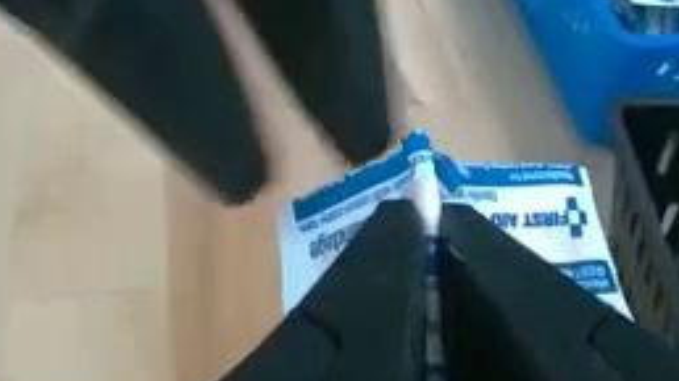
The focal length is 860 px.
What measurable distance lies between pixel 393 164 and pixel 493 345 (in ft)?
0.133

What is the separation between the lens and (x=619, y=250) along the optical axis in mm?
220

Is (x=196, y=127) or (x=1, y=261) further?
(x=1, y=261)

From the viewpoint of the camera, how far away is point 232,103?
114 millimetres

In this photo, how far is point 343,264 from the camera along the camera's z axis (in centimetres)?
8.8

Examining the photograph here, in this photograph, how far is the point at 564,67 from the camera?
0.880 ft

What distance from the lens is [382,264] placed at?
87 millimetres

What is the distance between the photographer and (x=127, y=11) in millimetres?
109

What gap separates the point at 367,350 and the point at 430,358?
0.096ft

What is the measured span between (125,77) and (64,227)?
142mm

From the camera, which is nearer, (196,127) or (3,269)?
(196,127)

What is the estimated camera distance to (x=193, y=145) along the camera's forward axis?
113mm

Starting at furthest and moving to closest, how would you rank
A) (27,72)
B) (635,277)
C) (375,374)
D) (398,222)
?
(27,72)
(635,277)
(398,222)
(375,374)

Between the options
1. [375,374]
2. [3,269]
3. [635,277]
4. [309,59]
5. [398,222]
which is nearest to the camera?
[375,374]

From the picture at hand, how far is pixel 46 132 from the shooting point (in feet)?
0.863

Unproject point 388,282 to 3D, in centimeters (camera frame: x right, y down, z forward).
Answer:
(0.5, 0.9, 8.3)

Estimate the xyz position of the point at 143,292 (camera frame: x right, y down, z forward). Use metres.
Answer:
(-0.052, 0.026, 0.231)

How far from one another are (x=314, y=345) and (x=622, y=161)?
0.150 meters

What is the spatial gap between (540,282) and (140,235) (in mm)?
176

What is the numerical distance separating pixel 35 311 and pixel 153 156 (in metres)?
0.058

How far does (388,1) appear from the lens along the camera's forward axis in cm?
31.3

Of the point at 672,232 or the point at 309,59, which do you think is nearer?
the point at 309,59

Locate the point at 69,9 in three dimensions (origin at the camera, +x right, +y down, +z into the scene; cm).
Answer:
(-3.6, -2.4, 11.1)
